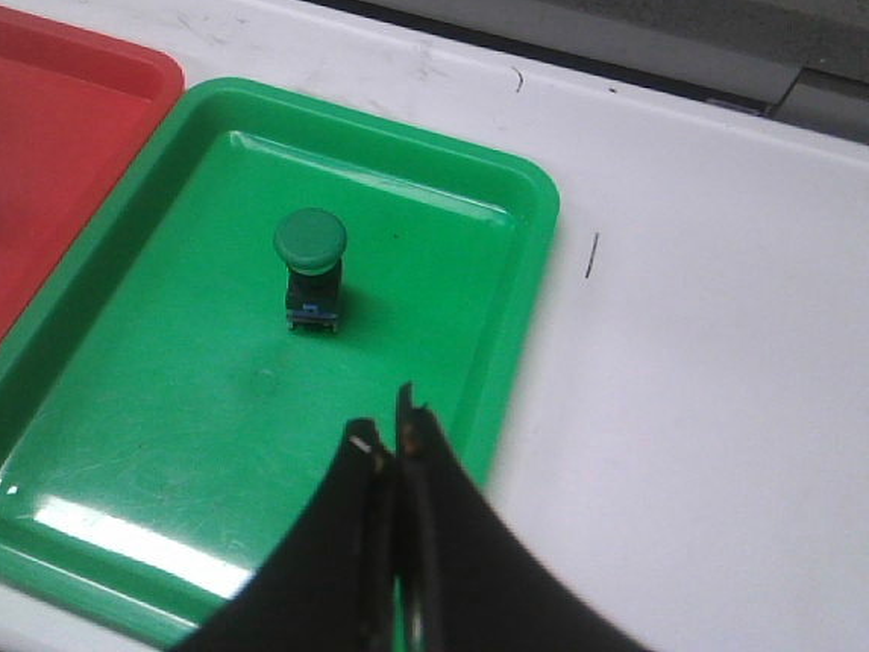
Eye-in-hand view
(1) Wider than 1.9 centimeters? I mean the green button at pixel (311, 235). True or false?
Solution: True
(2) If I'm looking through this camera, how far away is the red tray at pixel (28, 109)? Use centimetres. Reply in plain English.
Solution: Maybe 51.8 centimeters.
